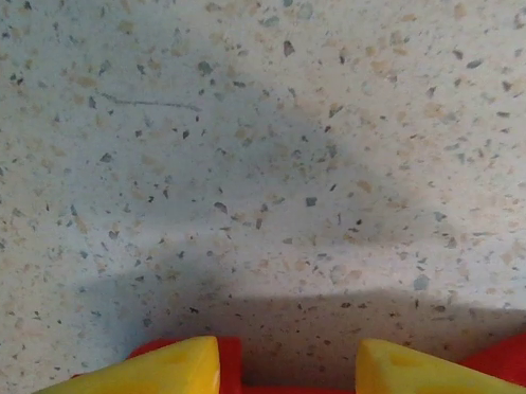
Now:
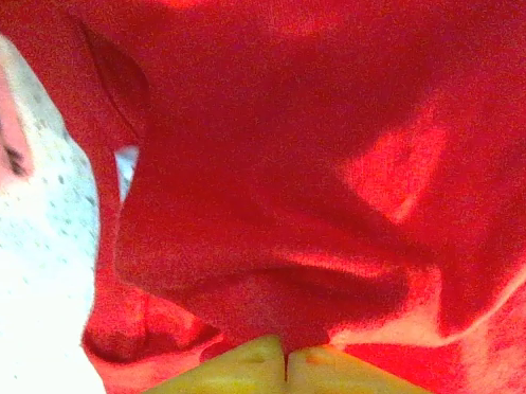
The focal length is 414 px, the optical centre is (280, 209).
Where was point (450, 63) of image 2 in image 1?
out of view
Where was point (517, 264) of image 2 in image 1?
out of view
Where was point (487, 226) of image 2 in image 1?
out of view
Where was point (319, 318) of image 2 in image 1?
moved
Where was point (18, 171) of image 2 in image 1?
out of view
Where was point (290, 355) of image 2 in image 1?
on the gripper
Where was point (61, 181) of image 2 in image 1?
out of view
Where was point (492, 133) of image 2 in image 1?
out of view
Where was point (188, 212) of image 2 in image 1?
out of view
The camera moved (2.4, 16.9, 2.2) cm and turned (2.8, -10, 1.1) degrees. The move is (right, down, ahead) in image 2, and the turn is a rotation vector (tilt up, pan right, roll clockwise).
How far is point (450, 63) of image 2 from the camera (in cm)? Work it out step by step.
In image 1: out of view, so can't triangulate
Estimated depth ~ 10.7 cm
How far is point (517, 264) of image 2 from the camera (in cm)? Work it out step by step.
In image 1: out of view, so can't triangulate
Estimated depth ~ 10.6 cm
